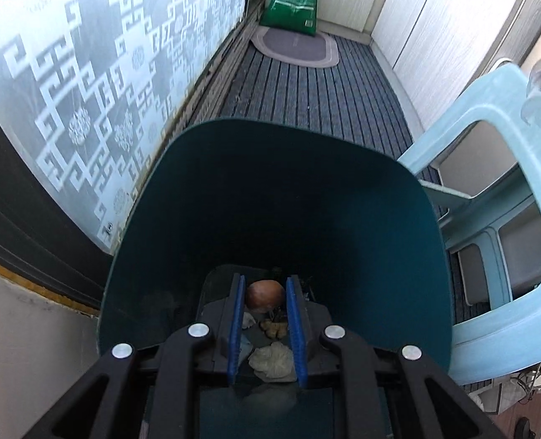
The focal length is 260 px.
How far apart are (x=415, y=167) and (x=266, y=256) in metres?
0.244

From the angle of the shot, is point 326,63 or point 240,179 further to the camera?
point 326,63

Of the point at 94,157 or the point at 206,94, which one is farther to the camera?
the point at 206,94

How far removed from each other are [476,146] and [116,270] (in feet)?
2.466

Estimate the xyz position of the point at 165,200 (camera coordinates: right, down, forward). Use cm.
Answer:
(-7.8, -1.4, 18.1)

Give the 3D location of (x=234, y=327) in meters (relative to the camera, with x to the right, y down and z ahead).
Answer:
(-0.012, 0.037, 0.081)

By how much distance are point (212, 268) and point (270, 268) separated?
0.095 meters

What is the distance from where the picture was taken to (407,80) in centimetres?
73.5

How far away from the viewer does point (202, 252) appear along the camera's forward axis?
13.31 inches

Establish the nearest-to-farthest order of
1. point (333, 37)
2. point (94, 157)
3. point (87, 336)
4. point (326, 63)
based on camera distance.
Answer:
point (87, 336) < point (94, 157) < point (326, 63) < point (333, 37)

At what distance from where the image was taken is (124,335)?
12.5cm

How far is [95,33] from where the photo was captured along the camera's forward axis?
123 millimetres

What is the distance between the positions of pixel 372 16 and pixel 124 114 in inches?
53.82

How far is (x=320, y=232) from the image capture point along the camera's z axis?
12.37 inches

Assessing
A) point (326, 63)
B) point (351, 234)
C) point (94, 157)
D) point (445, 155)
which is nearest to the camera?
point (94, 157)

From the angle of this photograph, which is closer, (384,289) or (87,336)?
(87,336)

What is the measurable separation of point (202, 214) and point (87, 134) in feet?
0.470

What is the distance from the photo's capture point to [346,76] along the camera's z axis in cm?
83.3

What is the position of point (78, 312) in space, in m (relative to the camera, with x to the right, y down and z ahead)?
(-0.137, 0.067, 0.137)

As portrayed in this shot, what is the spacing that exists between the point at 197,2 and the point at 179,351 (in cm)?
45.8

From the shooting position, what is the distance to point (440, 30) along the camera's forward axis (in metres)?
0.492

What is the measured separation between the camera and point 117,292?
0.124 meters

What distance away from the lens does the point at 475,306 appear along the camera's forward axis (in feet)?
1.520
